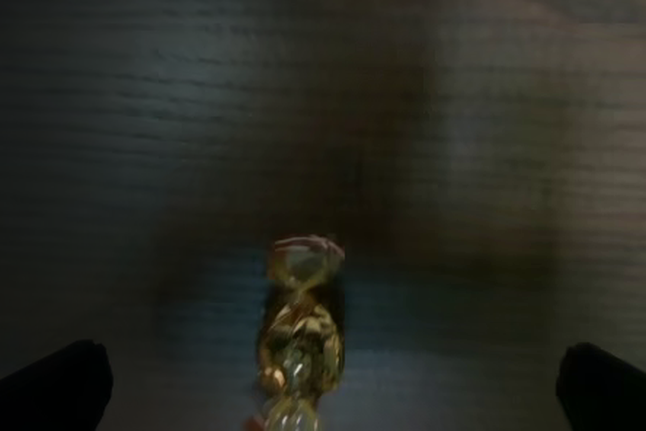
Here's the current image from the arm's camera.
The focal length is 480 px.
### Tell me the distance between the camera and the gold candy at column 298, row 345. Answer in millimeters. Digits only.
109

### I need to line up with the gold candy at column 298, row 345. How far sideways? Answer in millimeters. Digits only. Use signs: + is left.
10

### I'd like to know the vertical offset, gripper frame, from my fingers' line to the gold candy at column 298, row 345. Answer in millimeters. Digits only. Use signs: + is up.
-7

